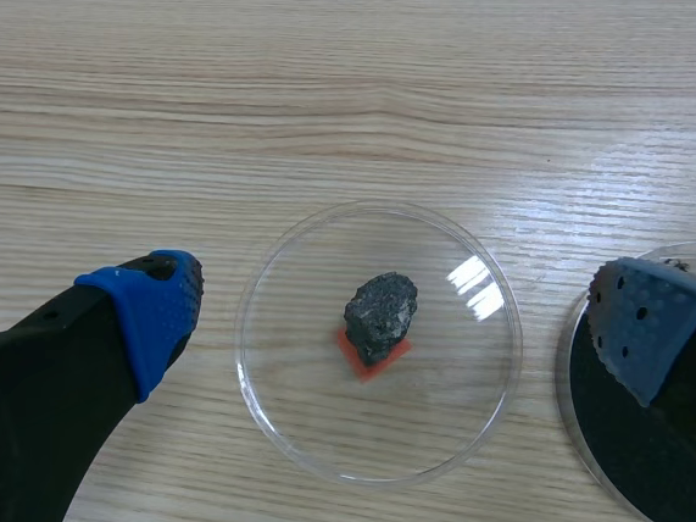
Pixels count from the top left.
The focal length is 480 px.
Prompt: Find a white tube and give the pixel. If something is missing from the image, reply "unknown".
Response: unknown

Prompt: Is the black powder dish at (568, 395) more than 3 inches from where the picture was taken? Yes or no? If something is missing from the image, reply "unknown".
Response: yes

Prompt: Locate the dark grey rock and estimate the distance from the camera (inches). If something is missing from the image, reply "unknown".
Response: (380, 316), 5.9 inches

